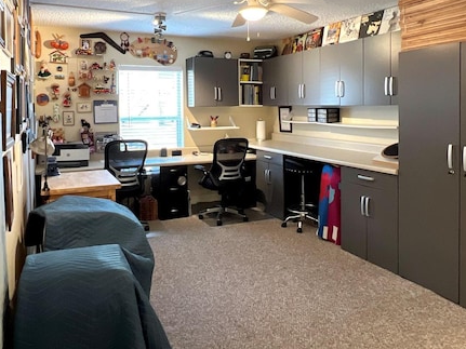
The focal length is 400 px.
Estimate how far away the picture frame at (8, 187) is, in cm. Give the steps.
Endpoints: (6, 153), (10, 231)
Actual size ≈ 28.1 cm
Size in the image = √((10 - 6)² + (231 - 153)²) = 78 px
Depth = focal length × actual size / size in the image = 400 × 28.1 / 78 = 144.1 cm
